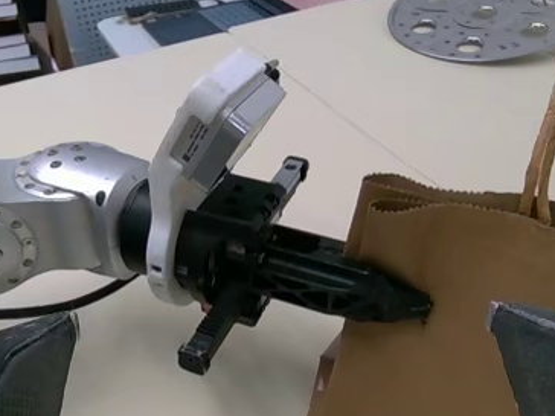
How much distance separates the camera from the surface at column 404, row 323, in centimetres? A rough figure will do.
Around 24 centimetres.
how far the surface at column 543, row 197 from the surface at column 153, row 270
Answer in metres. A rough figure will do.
Looks like 0.15 metres.
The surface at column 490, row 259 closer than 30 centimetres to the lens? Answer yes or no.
Yes.
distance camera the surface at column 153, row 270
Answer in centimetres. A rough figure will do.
The surface at column 153, row 270 sits about 25 centimetres away.
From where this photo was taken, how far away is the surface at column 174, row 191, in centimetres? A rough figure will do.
24 centimetres.
